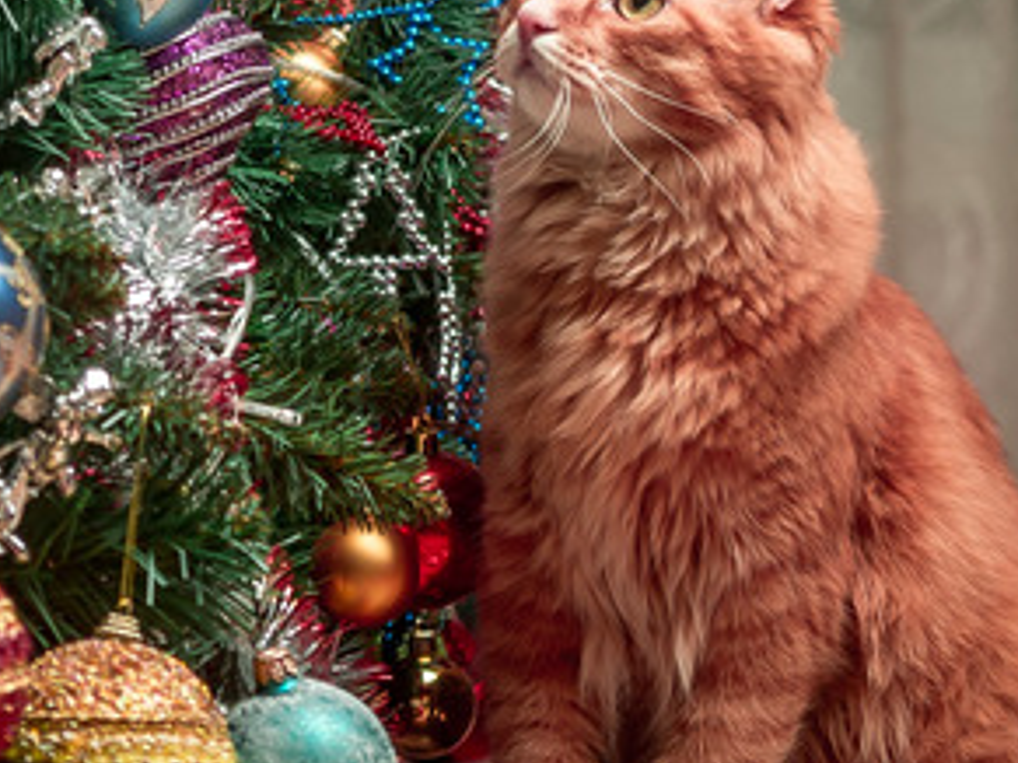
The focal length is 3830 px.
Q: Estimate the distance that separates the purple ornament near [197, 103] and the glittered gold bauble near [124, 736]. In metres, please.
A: 0.332 m
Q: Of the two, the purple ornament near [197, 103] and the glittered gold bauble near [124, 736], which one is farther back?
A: the purple ornament
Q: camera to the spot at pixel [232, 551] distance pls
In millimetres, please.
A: 1494 mm
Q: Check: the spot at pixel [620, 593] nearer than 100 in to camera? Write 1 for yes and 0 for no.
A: 1
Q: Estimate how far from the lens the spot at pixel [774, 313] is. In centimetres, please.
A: 159.9 cm
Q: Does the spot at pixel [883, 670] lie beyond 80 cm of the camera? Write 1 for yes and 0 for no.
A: 1
